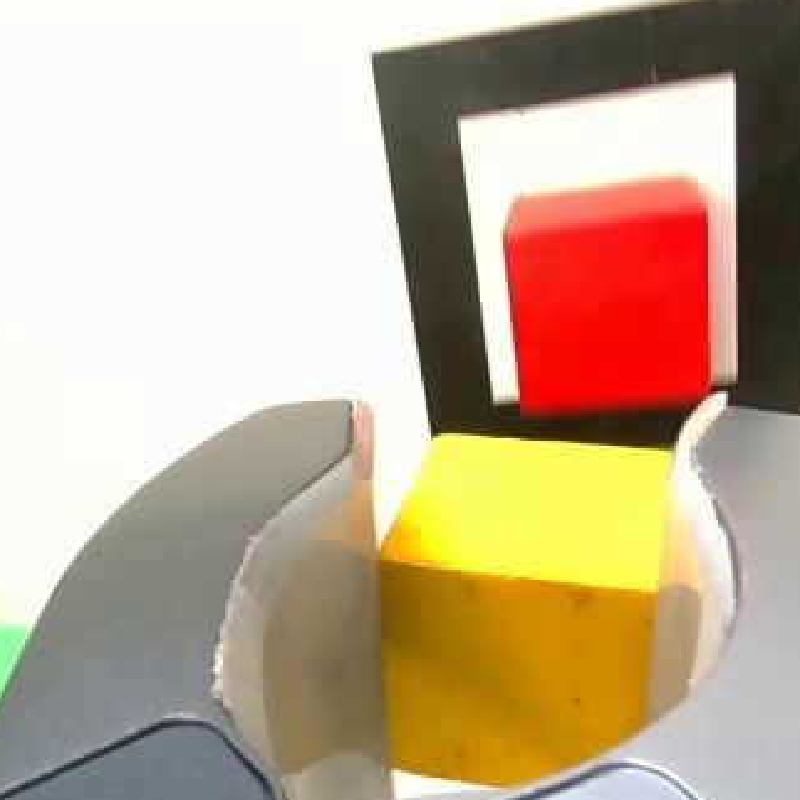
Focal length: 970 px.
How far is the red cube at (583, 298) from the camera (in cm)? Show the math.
Real size ≈ 3.8 cm
Edge pixels: (511, 304), (706, 290)
Apparent size = sqrt((706 - 511)^2 + (304 - 290)^2) = 196 px
Depth = focal length * real size / apparent size = 970 * 3.8 / 196 = 18.8 cm
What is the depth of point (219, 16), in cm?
22.3
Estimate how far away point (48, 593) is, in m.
0.315
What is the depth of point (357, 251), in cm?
24.4
